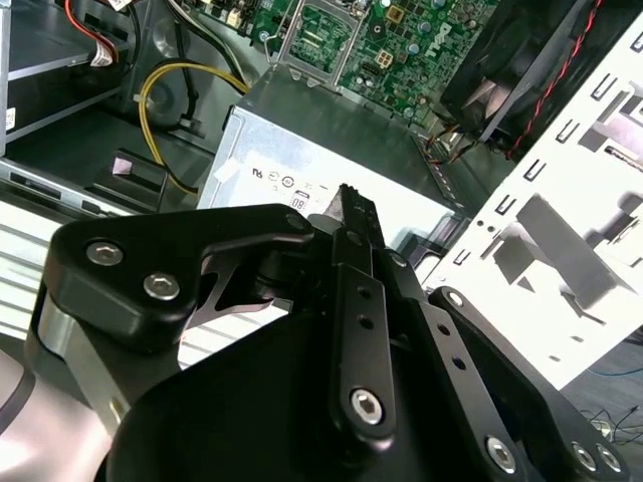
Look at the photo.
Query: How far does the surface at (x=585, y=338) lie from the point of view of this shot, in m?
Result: Roughly 0.49 m.
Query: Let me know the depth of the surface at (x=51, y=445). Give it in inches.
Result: Looks like 15 in.
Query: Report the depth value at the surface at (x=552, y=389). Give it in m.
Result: The camera is 0.09 m from the surface at (x=552, y=389).
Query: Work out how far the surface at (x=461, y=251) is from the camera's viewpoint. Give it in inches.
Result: About 9 in.
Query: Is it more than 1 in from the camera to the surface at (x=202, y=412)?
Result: Yep.
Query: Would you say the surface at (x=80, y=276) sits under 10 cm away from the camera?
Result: Yep.
